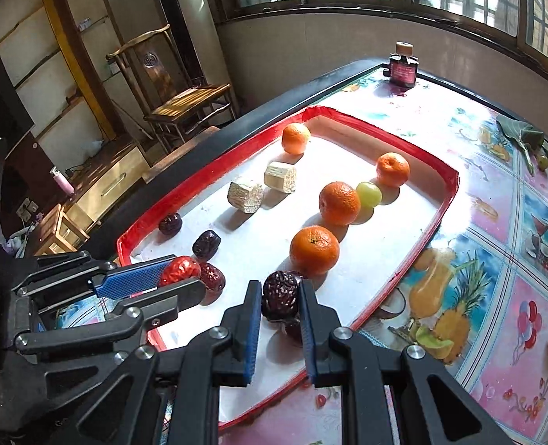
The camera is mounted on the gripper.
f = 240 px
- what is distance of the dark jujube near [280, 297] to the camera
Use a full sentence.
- The dark jujube near [280, 297] lies at roughly 4.6 inches from the camera.
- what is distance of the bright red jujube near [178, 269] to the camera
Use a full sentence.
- The bright red jujube near [178, 269] lies at roughly 5.6 inches from the camera.
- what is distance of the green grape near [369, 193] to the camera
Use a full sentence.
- The green grape near [369, 193] lies at roughly 7.8 inches from the camera.
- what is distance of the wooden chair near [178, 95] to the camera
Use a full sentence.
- The wooden chair near [178, 95] lies at roughly 54.0 inches from the camera.
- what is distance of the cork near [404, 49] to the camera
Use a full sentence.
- The cork near [404, 49] lies at roughly 12.2 inches from the camera.
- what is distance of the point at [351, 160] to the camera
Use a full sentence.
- The point at [351, 160] lies at roughly 10.0 inches from the camera.
